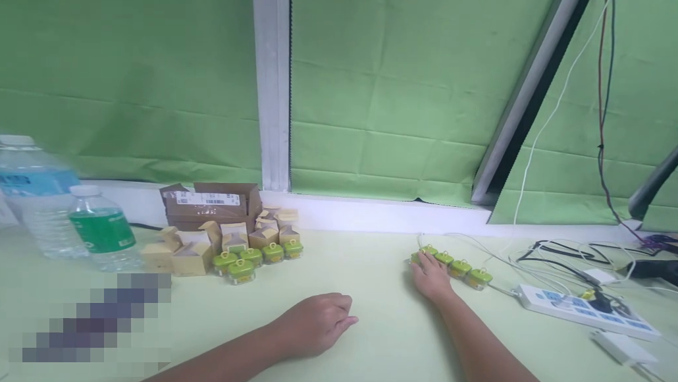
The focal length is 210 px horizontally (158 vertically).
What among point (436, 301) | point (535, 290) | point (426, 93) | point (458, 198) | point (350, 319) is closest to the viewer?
point (350, 319)

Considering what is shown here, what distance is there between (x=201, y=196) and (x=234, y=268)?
0.234 meters

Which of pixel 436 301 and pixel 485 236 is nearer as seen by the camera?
pixel 436 301

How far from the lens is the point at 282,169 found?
727 mm

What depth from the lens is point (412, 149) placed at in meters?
0.725

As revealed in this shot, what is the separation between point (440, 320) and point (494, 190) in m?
0.702

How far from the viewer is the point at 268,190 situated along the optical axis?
751 mm

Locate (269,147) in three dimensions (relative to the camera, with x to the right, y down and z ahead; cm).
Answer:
(-20.5, -17.2, 69.5)

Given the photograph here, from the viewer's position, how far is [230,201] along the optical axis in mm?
527

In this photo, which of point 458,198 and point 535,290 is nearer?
point 535,290

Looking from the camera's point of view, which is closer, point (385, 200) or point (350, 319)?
point (350, 319)

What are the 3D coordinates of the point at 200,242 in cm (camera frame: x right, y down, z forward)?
(-29.1, 14.7, 47.7)

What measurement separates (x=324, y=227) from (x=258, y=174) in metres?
0.342

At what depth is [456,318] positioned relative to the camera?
306 mm

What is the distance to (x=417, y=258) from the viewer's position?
504mm

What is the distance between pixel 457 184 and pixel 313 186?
578mm

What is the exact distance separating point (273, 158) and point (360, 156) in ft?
0.914

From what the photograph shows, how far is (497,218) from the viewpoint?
0.731 m

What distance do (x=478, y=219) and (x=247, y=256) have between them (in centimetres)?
80.5

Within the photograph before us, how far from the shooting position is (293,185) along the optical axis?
0.768 meters

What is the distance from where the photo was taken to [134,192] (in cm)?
72.1

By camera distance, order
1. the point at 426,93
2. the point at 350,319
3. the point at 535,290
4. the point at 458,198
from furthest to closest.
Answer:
the point at 458,198, the point at 426,93, the point at 535,290, the point at 350,319

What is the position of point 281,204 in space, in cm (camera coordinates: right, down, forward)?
(-18.5, 6.2, 72.2)
